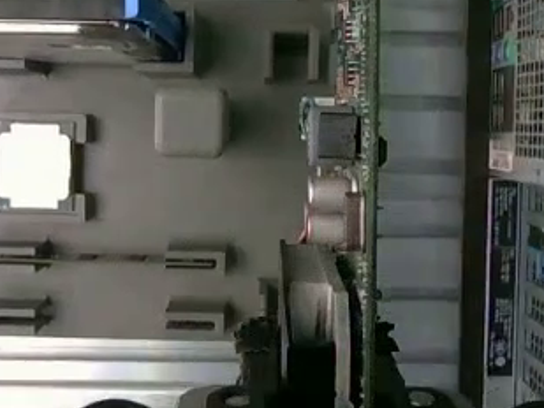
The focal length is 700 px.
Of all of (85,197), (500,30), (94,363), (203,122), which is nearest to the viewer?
(203,122)

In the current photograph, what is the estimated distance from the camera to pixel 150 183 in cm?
42.2

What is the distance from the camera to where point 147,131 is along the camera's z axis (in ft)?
1.37

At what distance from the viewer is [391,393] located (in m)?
0.12

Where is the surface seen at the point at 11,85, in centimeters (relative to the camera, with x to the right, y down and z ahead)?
(-15.8, -7.2, 41.5)

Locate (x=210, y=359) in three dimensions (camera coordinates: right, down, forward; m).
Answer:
(-0.038, 0.096, 0.441)

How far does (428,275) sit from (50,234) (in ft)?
0.76

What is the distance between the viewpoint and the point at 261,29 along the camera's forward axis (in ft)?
1.36

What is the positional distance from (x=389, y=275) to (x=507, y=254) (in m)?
0.07

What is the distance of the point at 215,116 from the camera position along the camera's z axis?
279 mm

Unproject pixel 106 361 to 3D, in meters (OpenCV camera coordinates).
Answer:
(-0.103, 0.098, 0.442)

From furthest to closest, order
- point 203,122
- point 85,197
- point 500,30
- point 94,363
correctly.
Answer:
1. point 94,363
2. point 85,197
3. point 500,30
4. point 203,122

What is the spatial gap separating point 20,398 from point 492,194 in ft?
1.04

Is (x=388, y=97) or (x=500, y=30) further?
(x=388, y=97)

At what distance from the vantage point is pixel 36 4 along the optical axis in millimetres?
266

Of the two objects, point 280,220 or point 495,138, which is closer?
point 495,138

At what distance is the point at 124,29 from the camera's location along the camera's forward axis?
274 mm

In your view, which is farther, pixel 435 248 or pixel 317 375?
pixel 435 248

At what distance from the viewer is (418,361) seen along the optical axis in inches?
17.18

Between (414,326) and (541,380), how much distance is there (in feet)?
0.28

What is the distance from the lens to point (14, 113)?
1.336 ft

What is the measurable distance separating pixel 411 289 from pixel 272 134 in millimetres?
129

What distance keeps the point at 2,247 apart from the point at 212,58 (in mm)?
164
